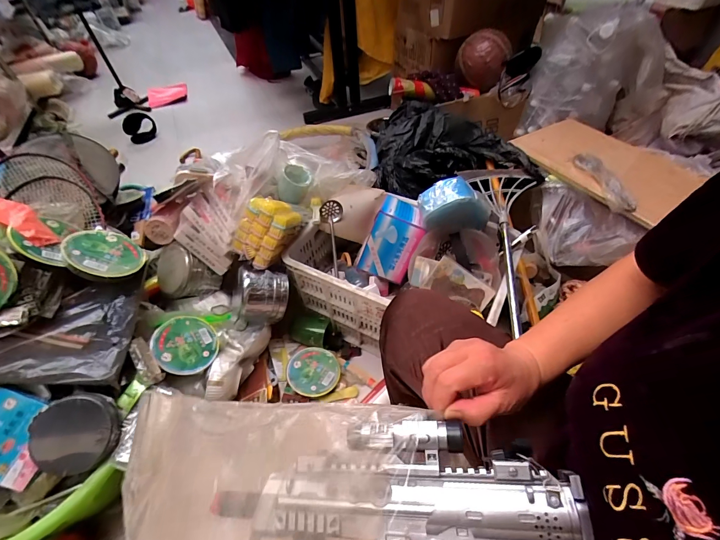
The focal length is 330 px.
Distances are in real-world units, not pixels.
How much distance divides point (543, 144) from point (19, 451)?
1.449 m

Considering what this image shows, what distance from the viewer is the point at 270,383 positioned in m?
0.823

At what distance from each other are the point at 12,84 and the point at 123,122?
487mm

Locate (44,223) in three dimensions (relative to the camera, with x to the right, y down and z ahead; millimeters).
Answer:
(-627, -93, 664)

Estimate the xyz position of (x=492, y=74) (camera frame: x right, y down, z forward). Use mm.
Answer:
(562, -828, 1417)

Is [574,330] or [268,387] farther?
[268,387]

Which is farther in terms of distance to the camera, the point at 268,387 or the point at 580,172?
the point at 580,172

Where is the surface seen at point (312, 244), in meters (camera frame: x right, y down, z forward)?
(-0.137, -0.073, 0.972)

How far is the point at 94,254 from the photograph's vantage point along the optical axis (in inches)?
26.01

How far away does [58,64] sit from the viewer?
6.145ft

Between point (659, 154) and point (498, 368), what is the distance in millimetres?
1087

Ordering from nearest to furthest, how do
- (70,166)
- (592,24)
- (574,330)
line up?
(574,330) → (70,166) → (592,24)

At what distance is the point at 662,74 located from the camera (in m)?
1.130

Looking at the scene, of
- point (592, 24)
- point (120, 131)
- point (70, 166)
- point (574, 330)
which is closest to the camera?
point (574, 330)

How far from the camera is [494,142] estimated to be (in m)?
1.011

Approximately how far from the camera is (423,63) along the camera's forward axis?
159.6 centimetres

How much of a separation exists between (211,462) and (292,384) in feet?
1.698

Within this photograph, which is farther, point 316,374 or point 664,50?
point 664,50

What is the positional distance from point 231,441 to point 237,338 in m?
0.501

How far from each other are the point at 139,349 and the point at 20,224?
12.23 inches

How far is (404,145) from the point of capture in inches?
47.76

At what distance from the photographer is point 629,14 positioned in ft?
3.353

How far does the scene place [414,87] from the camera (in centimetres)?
138.7
